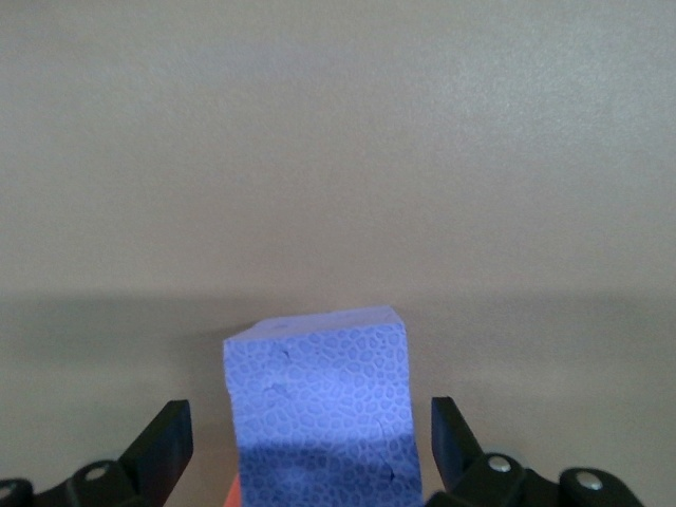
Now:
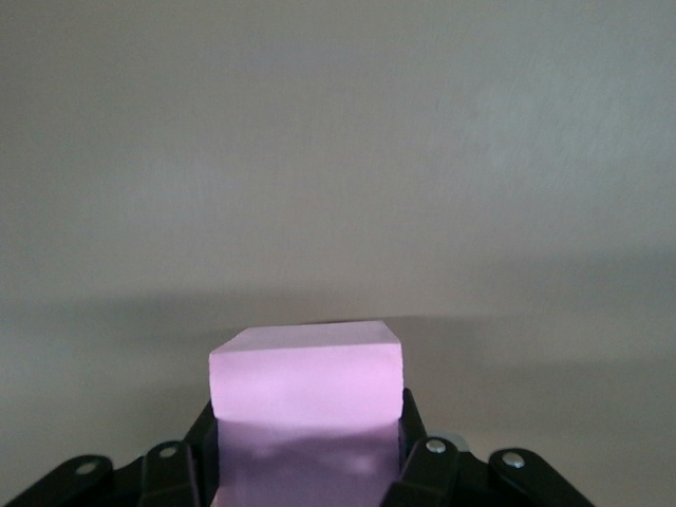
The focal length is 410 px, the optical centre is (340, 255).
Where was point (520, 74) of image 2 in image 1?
out of view
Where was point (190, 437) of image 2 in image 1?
on the gripper
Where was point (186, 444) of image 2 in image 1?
on the gripper
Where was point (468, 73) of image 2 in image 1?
out of view
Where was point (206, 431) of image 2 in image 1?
on the gripper
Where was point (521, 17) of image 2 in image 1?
out of view
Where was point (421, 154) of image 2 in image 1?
out of view
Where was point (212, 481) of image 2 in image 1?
on the gripper
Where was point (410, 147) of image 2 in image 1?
out of view
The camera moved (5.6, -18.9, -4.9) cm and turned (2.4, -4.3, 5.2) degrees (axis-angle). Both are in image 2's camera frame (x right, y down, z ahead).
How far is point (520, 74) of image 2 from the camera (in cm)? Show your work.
Same point in image 1: out of view, so can't triangulate
Depth by eye ≈ 20.0 cm
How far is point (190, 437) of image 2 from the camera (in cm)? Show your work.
Same point in image 1: it moves with the camera, so can't triangulate
Depth by eye ≈ 12.1 cm
